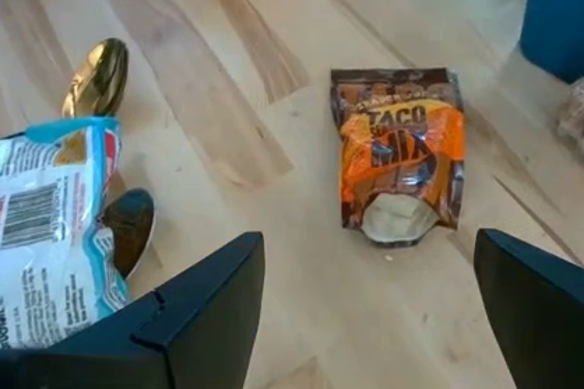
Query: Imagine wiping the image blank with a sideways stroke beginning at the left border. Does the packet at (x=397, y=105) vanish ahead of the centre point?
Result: No
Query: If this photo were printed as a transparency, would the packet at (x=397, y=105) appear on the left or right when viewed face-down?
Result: Left
